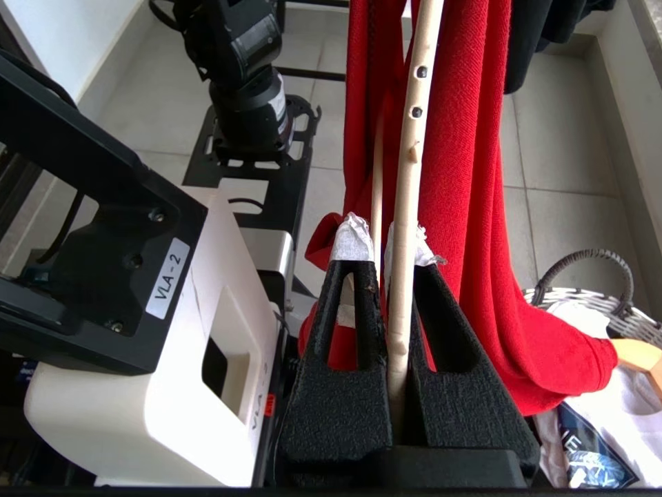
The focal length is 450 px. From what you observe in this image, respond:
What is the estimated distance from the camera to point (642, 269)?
102.1 cm

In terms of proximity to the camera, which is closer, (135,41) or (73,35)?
(73,35)

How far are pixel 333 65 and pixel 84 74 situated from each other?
73.0 cm

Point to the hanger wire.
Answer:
[407, 180]

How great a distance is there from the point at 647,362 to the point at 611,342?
48mm

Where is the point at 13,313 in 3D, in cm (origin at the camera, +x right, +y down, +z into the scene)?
(-11.1, 2.3, 15.8)

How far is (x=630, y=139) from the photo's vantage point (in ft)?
3.689

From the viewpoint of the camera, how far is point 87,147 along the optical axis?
0.647 ft

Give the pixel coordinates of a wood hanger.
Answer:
(648, 366)

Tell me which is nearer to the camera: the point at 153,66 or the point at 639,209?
the point at 639,209

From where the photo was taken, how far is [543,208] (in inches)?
44.46

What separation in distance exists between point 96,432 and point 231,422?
131 millimetres

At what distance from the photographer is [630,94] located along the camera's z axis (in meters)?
1.144

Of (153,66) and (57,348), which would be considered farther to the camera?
(153,66)

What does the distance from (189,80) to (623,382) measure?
1.379 meters

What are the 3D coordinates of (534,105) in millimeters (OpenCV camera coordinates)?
(615, -431, 1333)

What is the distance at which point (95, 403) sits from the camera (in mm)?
196

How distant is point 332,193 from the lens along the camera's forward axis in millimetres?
1164

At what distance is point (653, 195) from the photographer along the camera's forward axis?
100.9 cm
